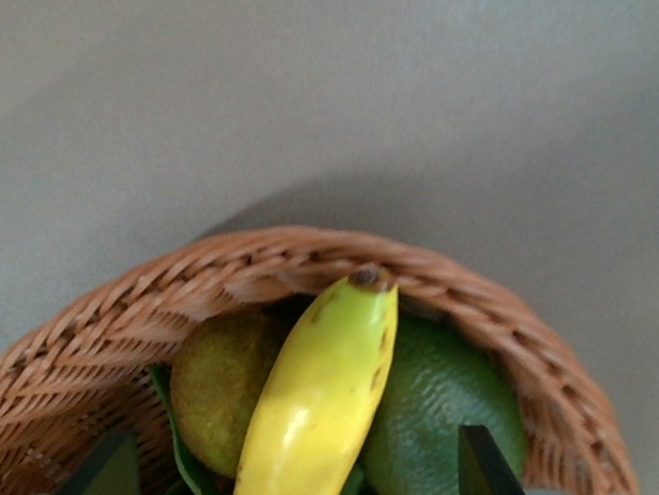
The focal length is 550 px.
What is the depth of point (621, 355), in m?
0.253
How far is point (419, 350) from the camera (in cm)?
19.3
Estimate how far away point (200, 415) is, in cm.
19.6
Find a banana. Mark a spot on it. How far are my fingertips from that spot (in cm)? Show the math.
Where the fingertips would meet: pixel (298, 437), depth: about 16.4 cm
Banana: pixel (310, 437), depth: about 17.3 cm
Forward = object depth - fingertip depth = 17.3 - 16.4 = 0.9 cm
Right of the fingertips: about 0.3 cm
Down from the fingertips: about 0.3 cm
Straight-line distance = sqrt(forward^2 + right^2 + down^2) = sqrt(0.9^2 + 0.3^2 + 0.3^2) = 1.0 cm
